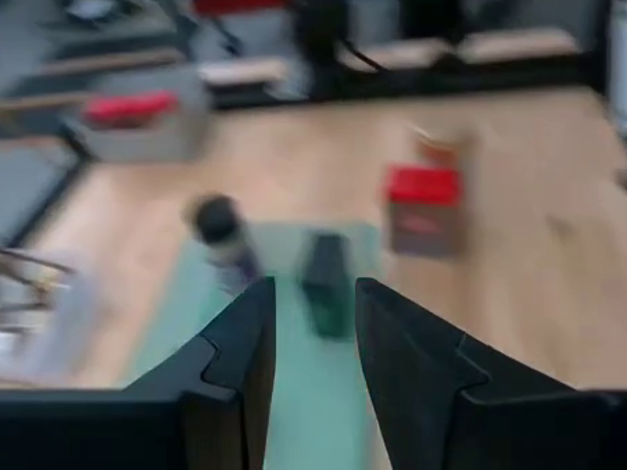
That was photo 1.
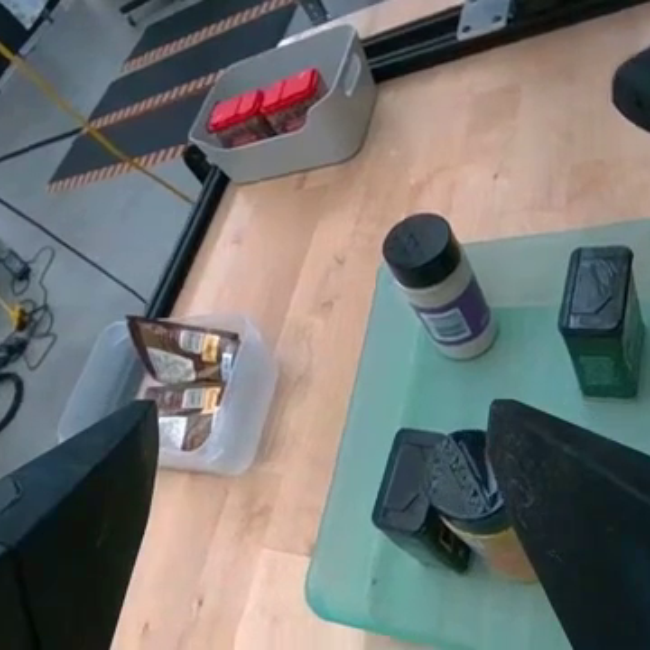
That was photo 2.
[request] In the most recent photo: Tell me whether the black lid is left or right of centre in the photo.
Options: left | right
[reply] right
